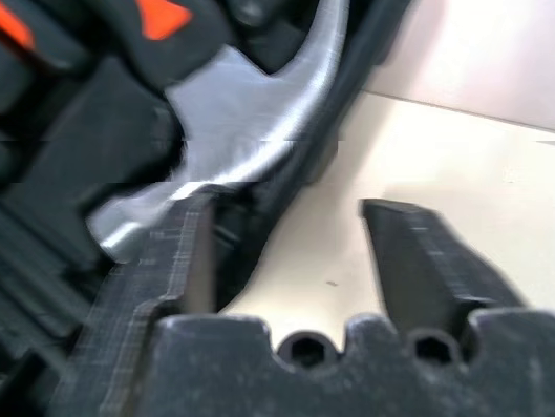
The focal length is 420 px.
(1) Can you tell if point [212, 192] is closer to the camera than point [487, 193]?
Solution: yes
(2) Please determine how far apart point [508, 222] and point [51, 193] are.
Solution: 13.6 centimeters
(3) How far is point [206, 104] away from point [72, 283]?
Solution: 6.0 centimeters
